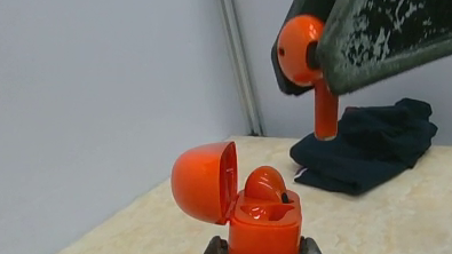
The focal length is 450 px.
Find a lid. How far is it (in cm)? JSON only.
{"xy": [206, 171], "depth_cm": 11.8}
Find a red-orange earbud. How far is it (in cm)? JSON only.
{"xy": [298, 41], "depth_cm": 9.9}
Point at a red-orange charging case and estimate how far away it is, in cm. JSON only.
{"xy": [262, 214], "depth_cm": 12.0}
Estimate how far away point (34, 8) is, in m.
0.61
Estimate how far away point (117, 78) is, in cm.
73.4
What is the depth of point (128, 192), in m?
0.78
